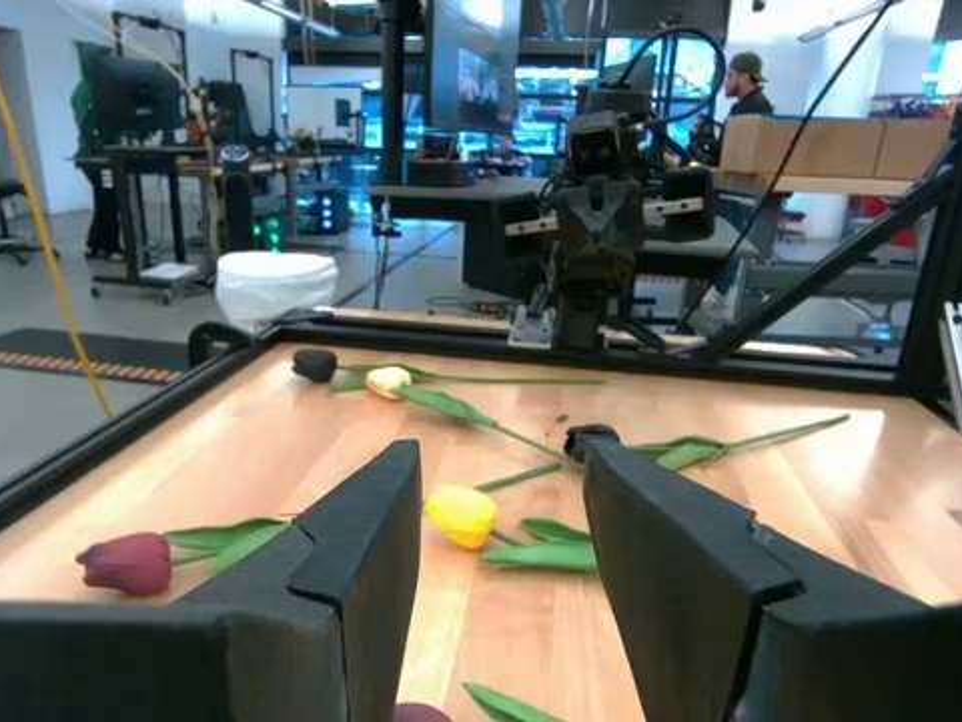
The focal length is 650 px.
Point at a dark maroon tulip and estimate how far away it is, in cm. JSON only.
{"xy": [127, 562], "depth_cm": 34.9}
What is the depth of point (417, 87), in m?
1.394
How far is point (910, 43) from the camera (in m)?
4.150
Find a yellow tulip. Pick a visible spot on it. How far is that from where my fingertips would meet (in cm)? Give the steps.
Where the fingertips would meet: pixel (506, 481), depth ≈ 11.0 cm
Yellow tulip: pixel (461, 510), depth ≈ 40.4 cm
Ahead = object depth - fingertip depth = 40.4 - 11.0 = 29.4 cm
Right of the fingertips ≈ 0.0 cm
Down from the fingertips ≈ 7.0 cm
Distance = √(ahead² + right² + down²) = √(29.4² + 0.0² + 7.0²) = 30.2 cm
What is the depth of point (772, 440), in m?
0.587
